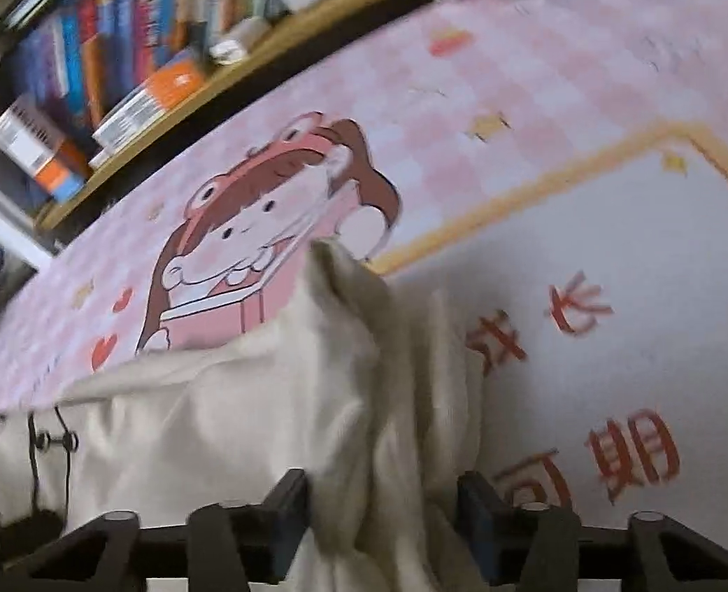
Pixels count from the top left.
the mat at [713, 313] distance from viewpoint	0.156 meters
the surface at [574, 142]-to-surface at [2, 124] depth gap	0.234 meters
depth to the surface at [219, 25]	0.518 meters
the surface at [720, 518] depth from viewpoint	0.118 meters
